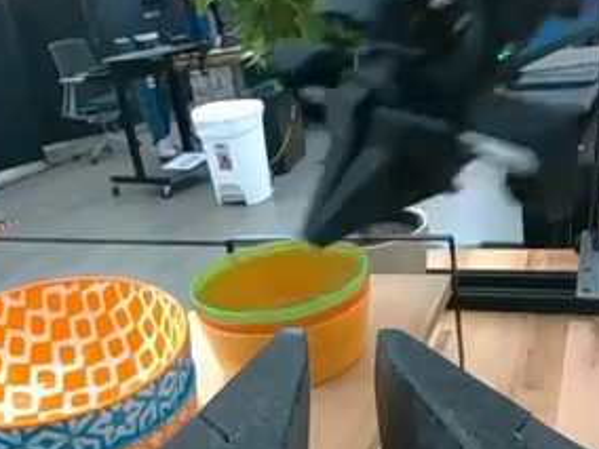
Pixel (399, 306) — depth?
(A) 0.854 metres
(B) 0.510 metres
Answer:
B
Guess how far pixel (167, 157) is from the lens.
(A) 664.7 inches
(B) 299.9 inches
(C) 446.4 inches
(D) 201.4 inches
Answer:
D
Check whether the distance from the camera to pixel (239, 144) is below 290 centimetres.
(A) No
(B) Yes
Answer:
A
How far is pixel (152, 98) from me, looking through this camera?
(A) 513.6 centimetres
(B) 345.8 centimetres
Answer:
A
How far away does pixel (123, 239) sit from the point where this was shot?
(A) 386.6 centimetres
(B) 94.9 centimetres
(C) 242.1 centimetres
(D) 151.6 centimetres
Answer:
A
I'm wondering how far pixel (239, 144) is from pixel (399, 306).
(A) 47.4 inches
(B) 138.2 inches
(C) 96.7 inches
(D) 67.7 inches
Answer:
B
